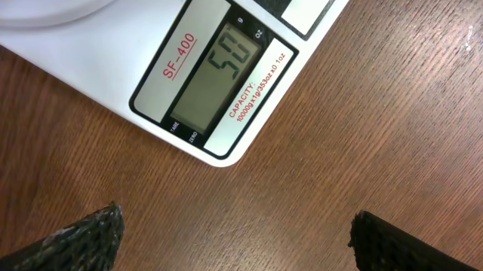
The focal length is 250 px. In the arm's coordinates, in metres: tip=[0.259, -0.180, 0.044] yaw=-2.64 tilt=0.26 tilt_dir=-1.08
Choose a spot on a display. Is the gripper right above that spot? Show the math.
Display: pixel (229, 59)
Spot straight below the gripper: (240, 173)
Error right in the image: about -0.006 m
Error up in the image: about 0.065 m
Image right, in the arm's axes = (cos(yaw), sin(yaw)) = (cos(-2.64), sin(-2.64)) = (-0.877, -0.481)
Image up, in the arm's axes = (-sin(yaw), cos(yaw)) = (0.481, -0.877)
Move = error right * image right + error up * image up = -0.006 * (-0.877, -0.481) + 0.065 * (0.481, -0.877) = (0.037, -0.054) m
Goal = tip + move = (0.259, -0.180) + (0.037, -0.054) = (0.296, -0.234) m
Length of the move = sqrt(0.037^2 + (-0.054)^2) = 0.065 m
Lined up (within 0.02 m)? 0.065 >= 0.02, so no
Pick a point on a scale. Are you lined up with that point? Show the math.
Scale: pixel (190, 64)
Spot straight below the gripper: (240, 173)
Error right in the image: about -0.024 m
Error up in the image: about 0.062 m
Image right, in the arm's axes = (cos(yaw), sin(yaw)) = (cos(-2.64), sin(-2.64)) = (-0.877, -0.481)
Image up, in the arm's axes = (-sin(yaw), cos(yaw)) = (0.481, -0.877)
Move = error right * image right + error up * image up = -0.024 * (-0.877, -0.481) + 0.062 * (0.481, -0.877) = (0.051, -0.043) m
Goal = tip + move = (0.259, -0.180) + (0.051, -0.043) = (0.310, -0.223) m
Length of the move = sqrt(0.051^2 + (-0.043)^2) = 0.067 m
Lined up (within 0.02 m)? 0.067 >= 0.02, so no
